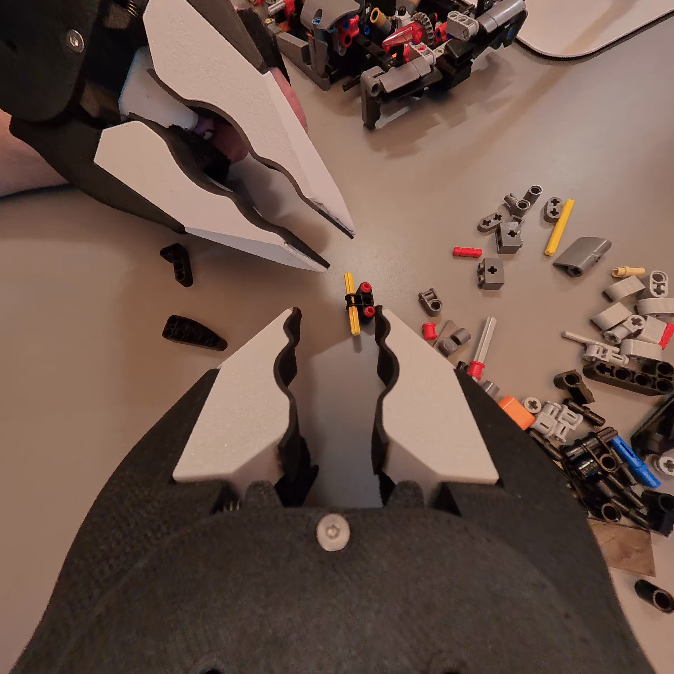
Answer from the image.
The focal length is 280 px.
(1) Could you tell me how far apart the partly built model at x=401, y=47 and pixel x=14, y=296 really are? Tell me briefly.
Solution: Roughly 32 cm in a straight line.
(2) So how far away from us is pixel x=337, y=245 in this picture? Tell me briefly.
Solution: It's roughly 18 cm from the lens.
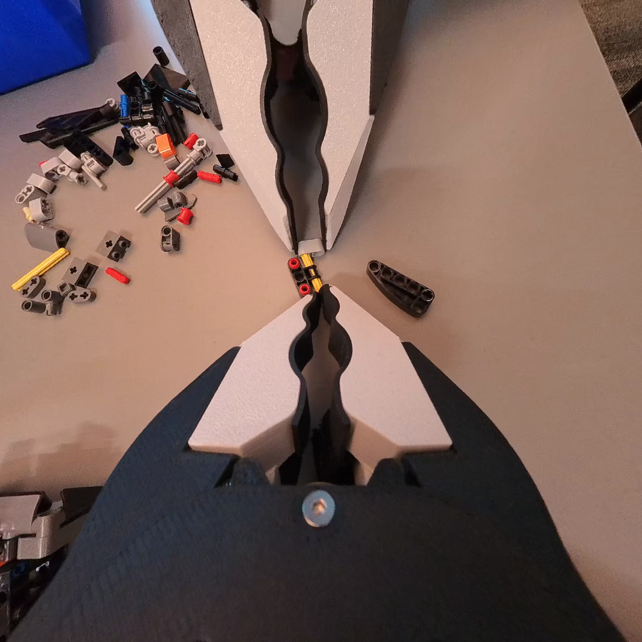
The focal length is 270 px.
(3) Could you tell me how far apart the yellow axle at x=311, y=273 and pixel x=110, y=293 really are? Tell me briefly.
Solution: Roughly 13 cm in a straight line.
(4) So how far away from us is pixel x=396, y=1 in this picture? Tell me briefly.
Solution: It's roughly 10 cm from the lens.
